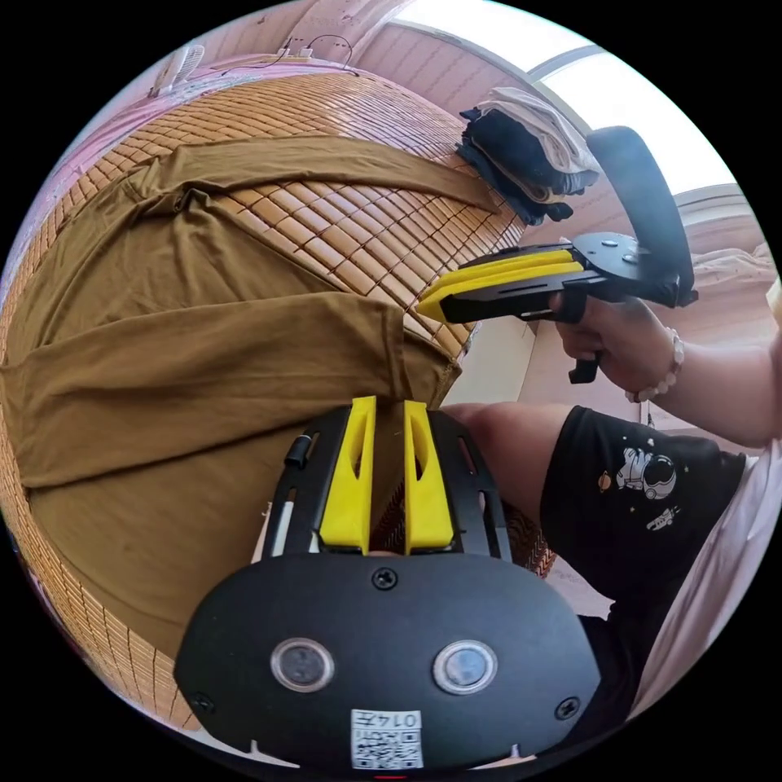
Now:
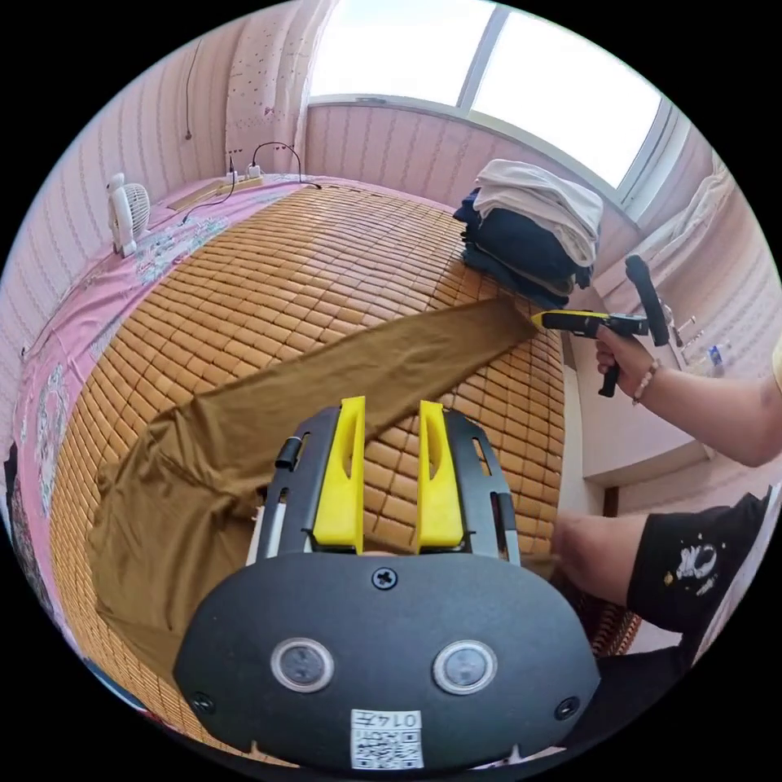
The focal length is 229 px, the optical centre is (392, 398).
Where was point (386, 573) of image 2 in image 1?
on the gripper
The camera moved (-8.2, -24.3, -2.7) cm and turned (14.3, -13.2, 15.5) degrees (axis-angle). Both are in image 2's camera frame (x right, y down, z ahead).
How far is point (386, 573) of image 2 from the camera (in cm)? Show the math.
Same point in image 1: it moves with the camera, so can't triangulate
Estimated depth ≈ 4.7 cm
